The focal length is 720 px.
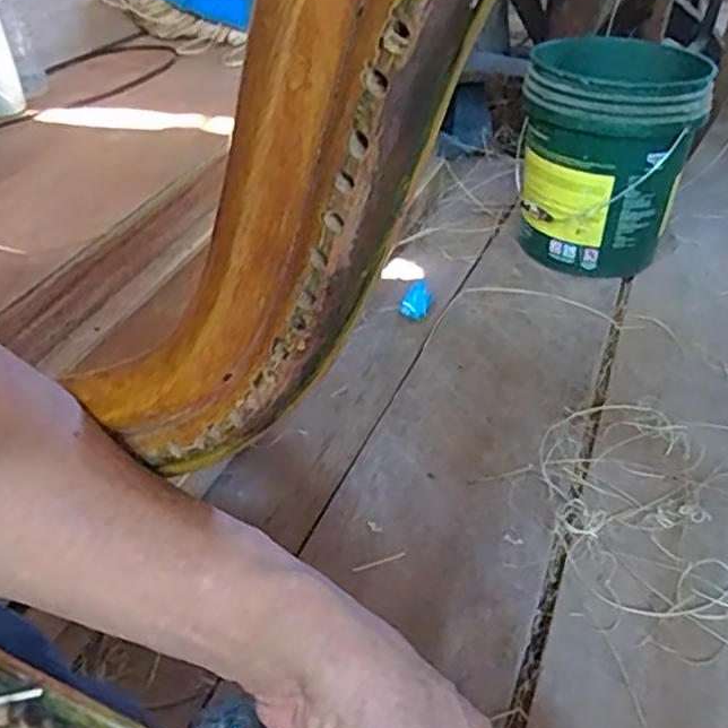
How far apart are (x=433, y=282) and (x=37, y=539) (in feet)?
3.416

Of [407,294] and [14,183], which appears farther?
[407,294]

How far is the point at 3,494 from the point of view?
25.2 centimetres

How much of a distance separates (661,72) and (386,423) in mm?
683

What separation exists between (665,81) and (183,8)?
0.761 metres

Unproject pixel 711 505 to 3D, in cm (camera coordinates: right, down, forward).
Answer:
(40.5, 16.5, 80.6)

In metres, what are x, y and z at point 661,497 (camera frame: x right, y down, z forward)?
(0.349, 0.157, 0.815)

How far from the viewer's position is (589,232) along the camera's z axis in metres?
1.198

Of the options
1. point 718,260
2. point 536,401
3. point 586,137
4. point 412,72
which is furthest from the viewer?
point 718,260

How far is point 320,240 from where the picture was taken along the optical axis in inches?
7.75

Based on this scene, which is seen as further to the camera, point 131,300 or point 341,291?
point 131,300

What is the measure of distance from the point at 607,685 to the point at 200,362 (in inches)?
22.59

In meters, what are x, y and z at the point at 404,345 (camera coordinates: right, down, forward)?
(0.063, -0.027, 1.098)

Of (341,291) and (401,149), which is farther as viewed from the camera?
(341,291)

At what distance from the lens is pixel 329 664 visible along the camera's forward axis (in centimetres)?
24.5

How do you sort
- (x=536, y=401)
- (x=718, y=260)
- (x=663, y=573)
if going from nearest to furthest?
(x=663, y=573)
(x=536, y=401)
(x=718, y=260)

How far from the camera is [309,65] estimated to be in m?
0.167

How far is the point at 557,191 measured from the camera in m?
1.176

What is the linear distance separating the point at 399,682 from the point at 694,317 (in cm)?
108.6

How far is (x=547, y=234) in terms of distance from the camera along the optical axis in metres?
1.244

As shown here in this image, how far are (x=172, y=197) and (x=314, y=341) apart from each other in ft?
2.131

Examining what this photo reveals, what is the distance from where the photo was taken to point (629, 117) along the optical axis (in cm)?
105.1

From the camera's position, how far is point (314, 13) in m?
0.159
